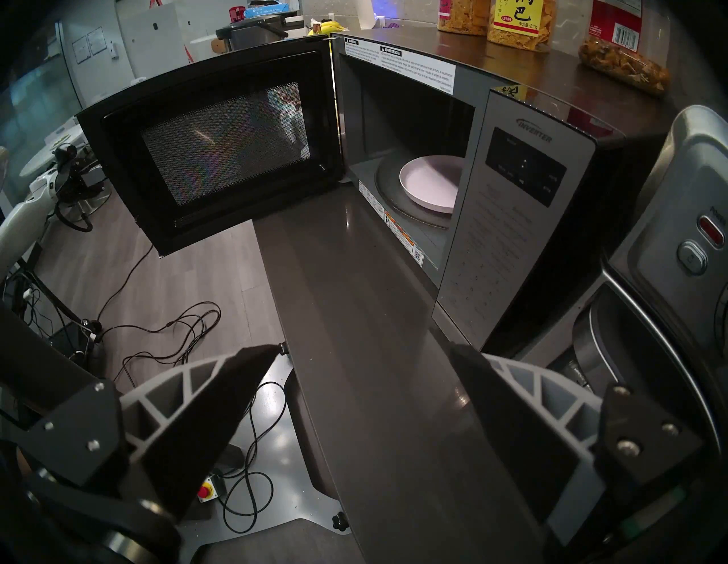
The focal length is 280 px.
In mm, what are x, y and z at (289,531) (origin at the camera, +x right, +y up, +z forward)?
(-237, -856, 782)

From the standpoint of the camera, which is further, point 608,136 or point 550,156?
point 550,156

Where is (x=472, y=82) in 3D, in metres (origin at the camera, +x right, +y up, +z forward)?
(0.099, 0.170, 0.222)

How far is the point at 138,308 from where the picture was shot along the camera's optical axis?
1.507 metres

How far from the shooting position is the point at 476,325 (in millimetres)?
290

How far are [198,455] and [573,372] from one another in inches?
9.37

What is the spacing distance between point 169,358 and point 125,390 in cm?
28.1

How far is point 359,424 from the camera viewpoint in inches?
12.50

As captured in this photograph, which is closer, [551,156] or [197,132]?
[551,156]

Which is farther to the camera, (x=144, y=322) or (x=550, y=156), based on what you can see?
(x=144, y=322)

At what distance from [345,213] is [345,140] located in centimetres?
15.6

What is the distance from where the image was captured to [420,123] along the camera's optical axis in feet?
2.019

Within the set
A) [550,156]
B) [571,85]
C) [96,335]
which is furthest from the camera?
[96,335]

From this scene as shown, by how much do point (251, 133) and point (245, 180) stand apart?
8.8 centimetres

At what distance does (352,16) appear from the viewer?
0.983m

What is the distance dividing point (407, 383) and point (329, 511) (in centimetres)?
82.2

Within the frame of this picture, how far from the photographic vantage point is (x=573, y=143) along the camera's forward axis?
13.4 centimetres

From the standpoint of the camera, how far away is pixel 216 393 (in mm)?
75

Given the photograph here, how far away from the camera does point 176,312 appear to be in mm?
1471

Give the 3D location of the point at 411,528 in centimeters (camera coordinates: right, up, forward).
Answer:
(5.2, -26.1, 24.5)

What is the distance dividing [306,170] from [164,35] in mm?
5287

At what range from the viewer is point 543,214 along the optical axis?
0.562ft

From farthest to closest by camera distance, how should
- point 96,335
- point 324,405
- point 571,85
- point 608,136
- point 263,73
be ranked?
point 96,335 > point 263,73 > point 324,405 > point 571,85 > point 608,136
